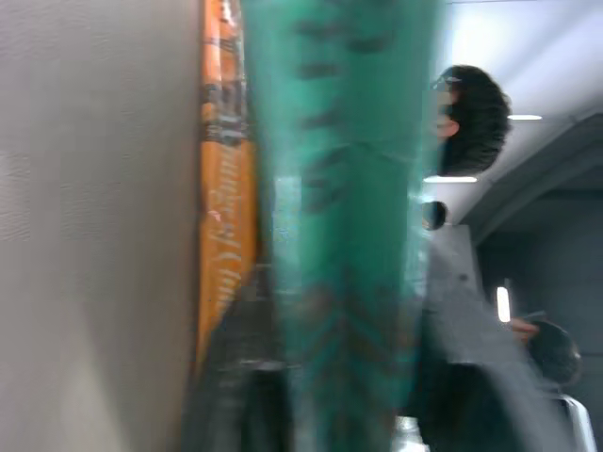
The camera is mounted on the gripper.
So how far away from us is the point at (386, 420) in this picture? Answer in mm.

65

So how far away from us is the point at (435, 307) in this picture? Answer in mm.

64

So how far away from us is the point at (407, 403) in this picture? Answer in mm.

65

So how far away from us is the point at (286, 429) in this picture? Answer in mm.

62

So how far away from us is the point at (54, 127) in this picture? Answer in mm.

95

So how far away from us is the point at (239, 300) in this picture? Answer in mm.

69

